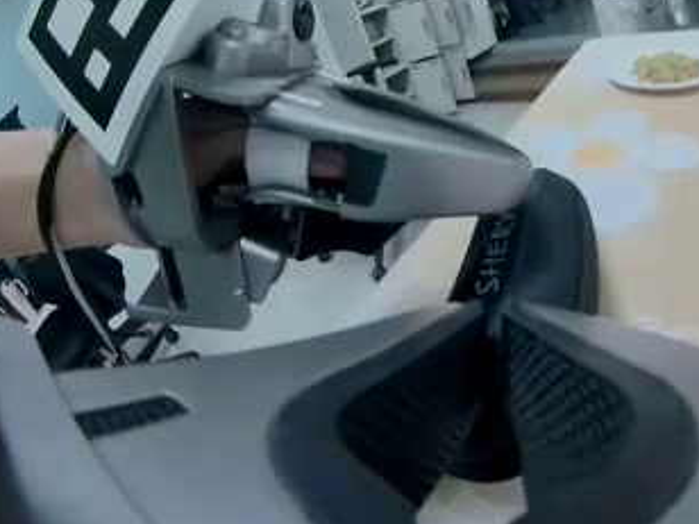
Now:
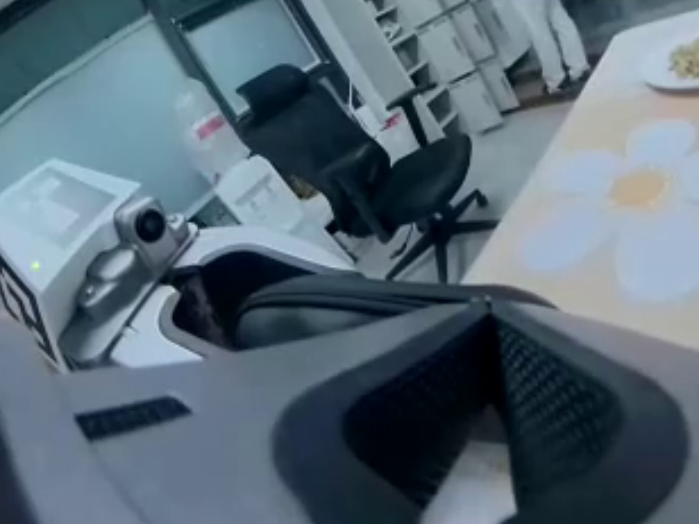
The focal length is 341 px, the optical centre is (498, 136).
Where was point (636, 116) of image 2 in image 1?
[599, 104]
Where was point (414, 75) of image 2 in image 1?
[377, 48]
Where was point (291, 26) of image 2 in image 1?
out of view
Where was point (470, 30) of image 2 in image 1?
[441, 15]
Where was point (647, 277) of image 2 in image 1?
[601, 214]
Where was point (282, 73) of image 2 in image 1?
hidden
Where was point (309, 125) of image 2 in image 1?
hidden
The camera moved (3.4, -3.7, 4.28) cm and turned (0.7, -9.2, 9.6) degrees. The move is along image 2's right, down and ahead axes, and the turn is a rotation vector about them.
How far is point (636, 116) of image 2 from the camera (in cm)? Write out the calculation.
Same point in image 1: (599, 104)
Lens distortion: small
With the camera's turn undone = (599, 104) rotated by (-0.7, 9.2, -9.6) degrees = (655, 84)
Parallax in y = 84 − 116 = -32 px
Pixels from centre = 84 − 136 = -52 px
Depth = (focal length × move down − pixels from centre × move ahead) / parallax = (341 × (-3.7) − (-52) × 4.28) / (-32) = (-1261.7 − (-222.56)) / (-32) = -1039.14 / (-32) = 32.5 cm
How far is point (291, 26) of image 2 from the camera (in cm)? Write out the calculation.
Same point in image 1: out of view, so can't triangulate
Depth ≈ 233.5 cm
